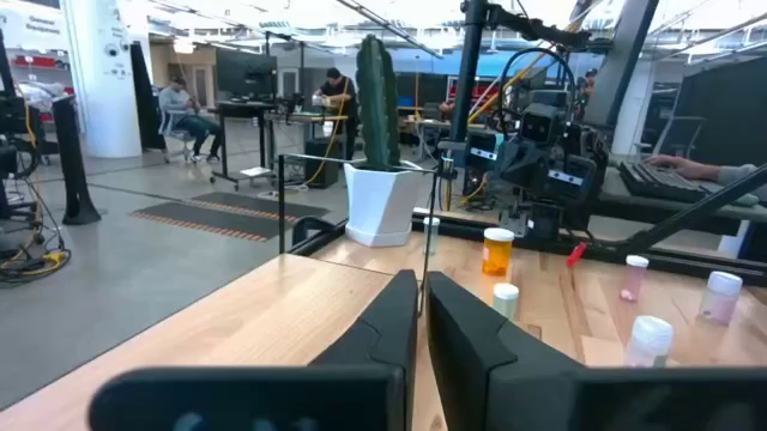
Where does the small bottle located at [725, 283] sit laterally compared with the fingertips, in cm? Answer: From here, 33 cm right.
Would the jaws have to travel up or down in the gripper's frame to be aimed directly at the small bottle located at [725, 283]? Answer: To aim directly at the small bottle located at [725, 283], the end effector must shift, in its own frame, down.
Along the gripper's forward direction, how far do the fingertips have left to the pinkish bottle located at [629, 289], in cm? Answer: About 30 cm.
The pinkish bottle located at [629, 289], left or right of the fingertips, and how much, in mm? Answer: About 271 mm right.
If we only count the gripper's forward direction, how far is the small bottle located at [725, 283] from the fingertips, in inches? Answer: The small bottle located at [725, 283] is 10 in ahead.
